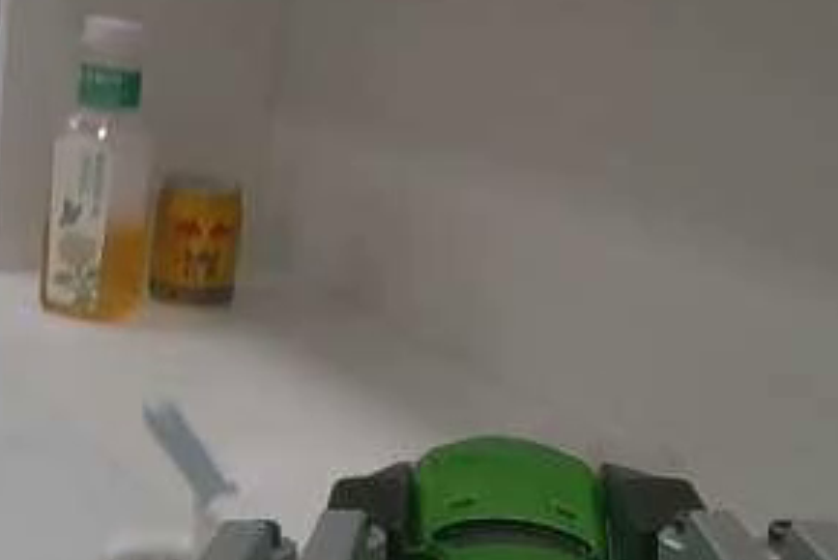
Question: Planning a pinch grasp: is the bottle narrower than the 0.03 m finger gap?
Answer: No

Question: Please report the distance between the lens and the bottle. I need it in metres.
Answer: 0.769 m

Question: Guess the length of the bottle. I need it in metres.
Answer: 0.202 m

